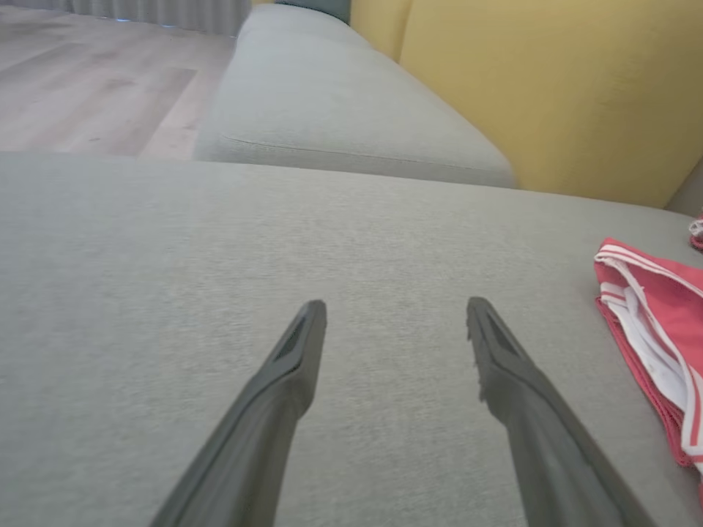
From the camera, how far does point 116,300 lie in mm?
206

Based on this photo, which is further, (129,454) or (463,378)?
(463,378)

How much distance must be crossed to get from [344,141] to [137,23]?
10.845 feet

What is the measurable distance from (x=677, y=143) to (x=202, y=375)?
2.642ft

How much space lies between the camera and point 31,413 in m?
0.155

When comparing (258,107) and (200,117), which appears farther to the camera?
(200,117)

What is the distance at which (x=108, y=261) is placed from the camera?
0.230 metres

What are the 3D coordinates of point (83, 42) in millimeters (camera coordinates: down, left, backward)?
(-1302, 1568, -2245)

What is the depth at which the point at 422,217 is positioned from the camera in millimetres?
325

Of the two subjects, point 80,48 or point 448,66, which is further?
point 80,48

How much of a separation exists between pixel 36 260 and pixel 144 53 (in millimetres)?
2576

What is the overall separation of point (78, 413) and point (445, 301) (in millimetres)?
198

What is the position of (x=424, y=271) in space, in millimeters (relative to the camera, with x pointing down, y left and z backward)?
(6, -53, -256)

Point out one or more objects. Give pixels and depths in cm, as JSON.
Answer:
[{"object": "light wood-look plank floor", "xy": [35, 80], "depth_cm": 159.2}, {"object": "big yellow back cushion", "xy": [555, 88], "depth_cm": 62.2}]

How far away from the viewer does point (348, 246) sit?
27.1 centimetres

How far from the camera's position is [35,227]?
0.252 meters

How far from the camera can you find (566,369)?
0.203m

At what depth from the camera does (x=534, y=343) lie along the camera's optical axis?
21.4 centimetres
